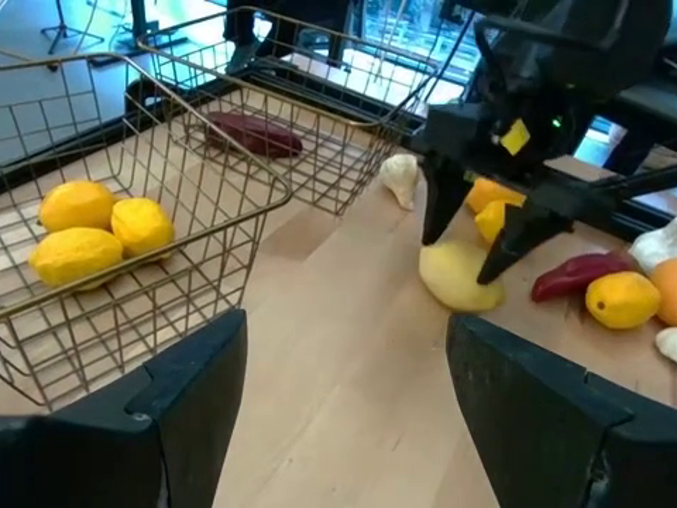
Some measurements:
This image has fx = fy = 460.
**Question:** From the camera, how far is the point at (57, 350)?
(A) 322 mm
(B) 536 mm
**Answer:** A

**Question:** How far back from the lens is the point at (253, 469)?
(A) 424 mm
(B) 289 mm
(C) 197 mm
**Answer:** B

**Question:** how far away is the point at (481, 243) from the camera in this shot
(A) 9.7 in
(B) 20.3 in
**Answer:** B

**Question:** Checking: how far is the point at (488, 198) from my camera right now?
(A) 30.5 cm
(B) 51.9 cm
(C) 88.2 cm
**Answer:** B

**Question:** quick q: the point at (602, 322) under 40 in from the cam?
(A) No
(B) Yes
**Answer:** B

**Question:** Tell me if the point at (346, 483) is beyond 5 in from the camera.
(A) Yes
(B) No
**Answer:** A

